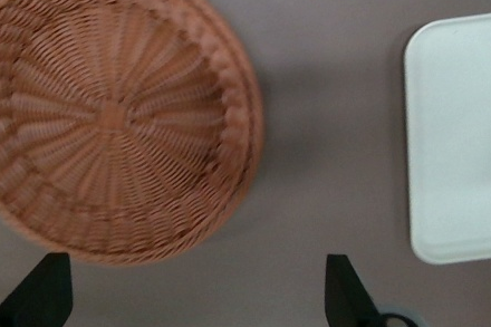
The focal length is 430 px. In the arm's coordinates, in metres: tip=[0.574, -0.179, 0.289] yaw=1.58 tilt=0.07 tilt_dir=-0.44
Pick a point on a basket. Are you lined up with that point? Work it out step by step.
Basket: at (104, 111)
Where the gripper would land: (227, 114)
Error right in the picture ≈ -0.127 m
Error up in the picture ≈ -0.001 m
Picture right, in the arm's axes = (cos(yaw), sin(yaw)) = (cos(1.58), sin(1.58)) = (-0.009, 1.000)
Picture up, in the arm's axes = (-sin(yaw), cos(yaw)) = (-1.000, -0.009)
Move = error right · picture right + error up · picture up = -0.127 · (-0.009, 1.000) + (-0.001) · (-1.000, -0.009) = (0.002, -0.127) m
New position = tip + move = (0.574, -0.179) + (0.002, -0.127) = (0.576, -0.306) m
Distance to move = √(0.002² + (-0.127)²) = 0.127 m
Lined up (within 0.02 m)? 0.127 ≥ 0.02, so no
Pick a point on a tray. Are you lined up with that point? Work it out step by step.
Tray: at (481, 137)
Where the gripper would land: (227, 114)
Error right in the picture ≈ 0.263 m
Error up in the picture ≈ -0.032 m
Picture right, in the arm's axes = (cos(yaw), sin(yaw)) = (cos(1.58), sin(1.58)) = (-0.009, 1.000)
Picture up, in the arm's axes = (-sin(yaw), cos(yaw)) = (-1.000, -0.009)
Move = error right · picture right + error up · picture up = 0.263 · (-0.009, 1.000) + (-0.032) · (-1.000, -0.009) = (0.030, 0.263) m
New position = tip + move = (0.574, -0.179) + (0.030, 0.263) = (0.604, 0.084) m
Distance to move = √(0.030² + 0.263²) = 0.265 m
Lined up (within 0.02 m)? 0.265 ≥ 0.02, so no
